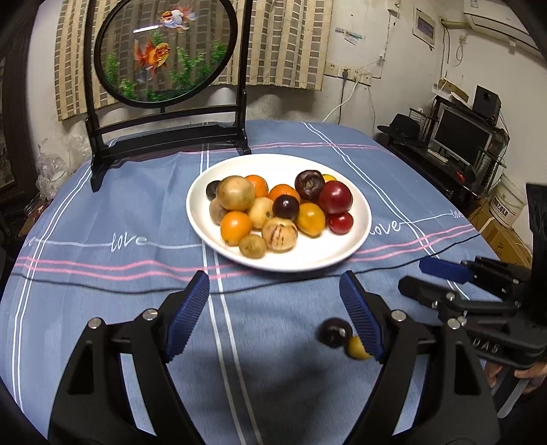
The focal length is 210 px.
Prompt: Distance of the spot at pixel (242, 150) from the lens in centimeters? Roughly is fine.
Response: approximately 44 cm

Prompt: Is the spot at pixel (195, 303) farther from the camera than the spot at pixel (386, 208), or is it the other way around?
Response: the spot at pixel (386, 208)

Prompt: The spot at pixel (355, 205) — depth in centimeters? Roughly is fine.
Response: approximately 30 cm

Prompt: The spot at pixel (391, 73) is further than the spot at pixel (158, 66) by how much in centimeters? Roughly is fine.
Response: approximately 69 cm

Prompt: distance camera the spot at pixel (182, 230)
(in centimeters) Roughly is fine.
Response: approximately 26 cm

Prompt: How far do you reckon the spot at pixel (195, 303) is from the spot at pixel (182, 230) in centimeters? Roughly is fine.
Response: approximately 19 cm

